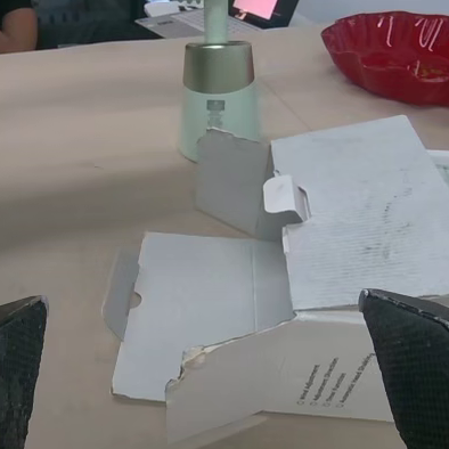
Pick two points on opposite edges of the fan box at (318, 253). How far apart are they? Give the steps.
Actual size ≈ 17.0 cm
Opposite edges: (309, 135), (332, 416)
Size in pixels = √((332 − 309)² + (416 − 135)²) = 282 px
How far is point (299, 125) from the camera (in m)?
0.479
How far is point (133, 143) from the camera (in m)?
0.456
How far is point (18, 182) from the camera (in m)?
0.408
